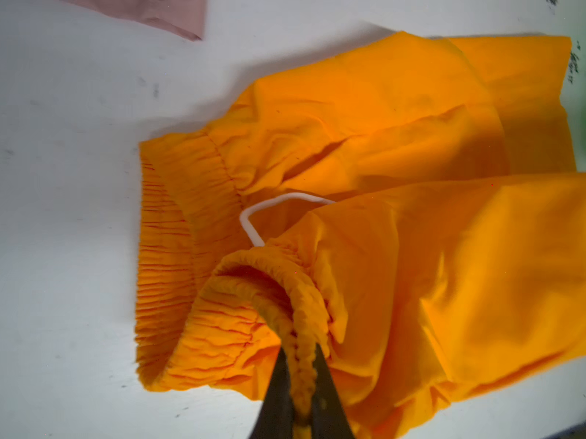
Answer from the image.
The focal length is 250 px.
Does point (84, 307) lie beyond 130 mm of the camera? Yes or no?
yes
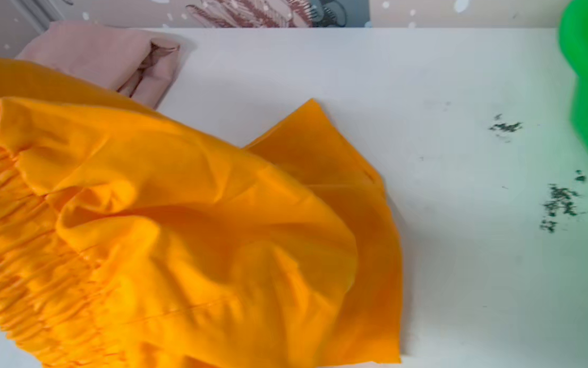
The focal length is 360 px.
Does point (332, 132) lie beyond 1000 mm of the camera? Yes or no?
no
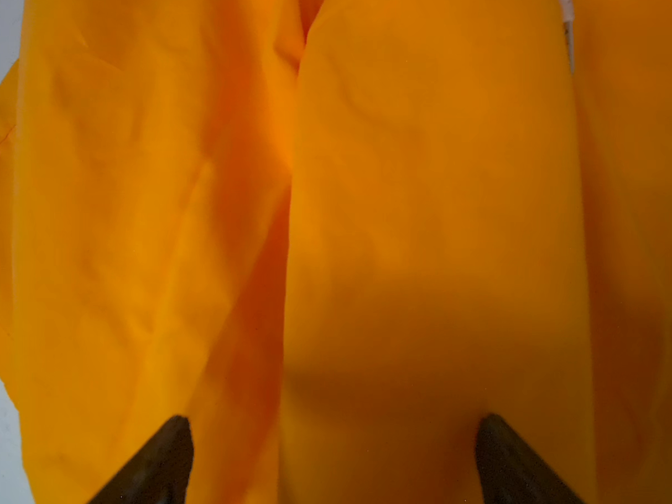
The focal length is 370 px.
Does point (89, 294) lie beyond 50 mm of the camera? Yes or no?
yes
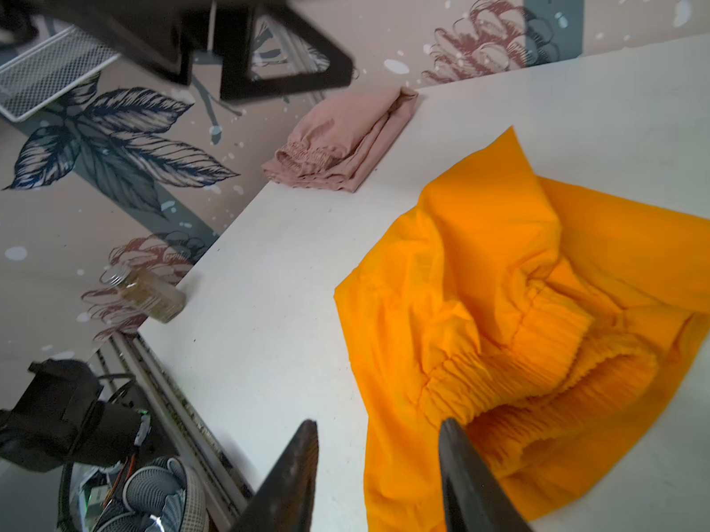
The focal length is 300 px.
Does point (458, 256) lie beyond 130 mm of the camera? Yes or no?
yes
